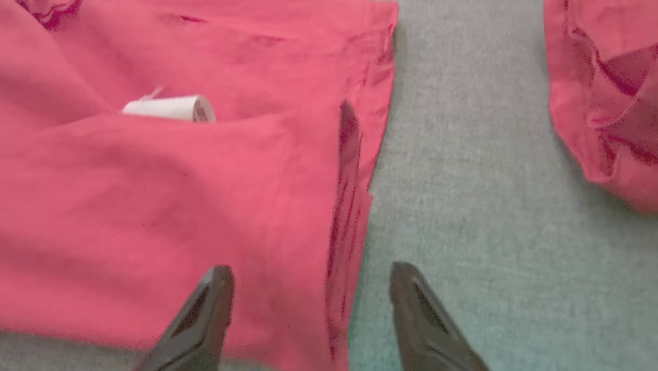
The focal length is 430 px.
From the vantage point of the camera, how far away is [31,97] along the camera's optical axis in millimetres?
185

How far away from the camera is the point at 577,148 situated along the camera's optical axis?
16.1cm

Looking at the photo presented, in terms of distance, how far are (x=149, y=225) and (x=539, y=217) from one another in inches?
5.14

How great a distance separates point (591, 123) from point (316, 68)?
10.9 cm

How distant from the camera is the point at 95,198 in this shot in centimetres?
13.8

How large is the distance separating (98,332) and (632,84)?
0.187m

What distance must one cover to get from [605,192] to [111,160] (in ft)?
0.562

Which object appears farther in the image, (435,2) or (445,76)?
(435,2)

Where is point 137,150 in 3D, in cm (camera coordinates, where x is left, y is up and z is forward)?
(6.0, 1.1, 13.4)

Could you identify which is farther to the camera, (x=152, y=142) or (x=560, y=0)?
(x=560, y=0)

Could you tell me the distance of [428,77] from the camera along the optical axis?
0.201 m

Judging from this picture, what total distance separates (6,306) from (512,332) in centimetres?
15.6

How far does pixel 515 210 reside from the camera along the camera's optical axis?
0.501ft

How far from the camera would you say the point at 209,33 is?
0.213 metres

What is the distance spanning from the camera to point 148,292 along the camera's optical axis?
4.84 inches

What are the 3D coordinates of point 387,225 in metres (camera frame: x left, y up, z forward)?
(-0.020, -0.014, 0.149)

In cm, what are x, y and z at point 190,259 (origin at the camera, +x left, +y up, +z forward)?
(4.2, -2.2, 12.5)

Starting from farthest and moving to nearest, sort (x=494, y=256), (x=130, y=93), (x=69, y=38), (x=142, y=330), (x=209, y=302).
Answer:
(x=69, y=38), (x=130, y=93), (x=494, y=256), (x=142, y=330), (x=209, y=302)

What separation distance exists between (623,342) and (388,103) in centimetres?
11.7

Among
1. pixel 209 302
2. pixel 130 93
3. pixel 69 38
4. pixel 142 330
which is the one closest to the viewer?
pixel 209 302

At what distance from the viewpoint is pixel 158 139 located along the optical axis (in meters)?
0.134

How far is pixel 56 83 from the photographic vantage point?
183mm

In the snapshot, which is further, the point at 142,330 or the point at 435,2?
the point at 435,2
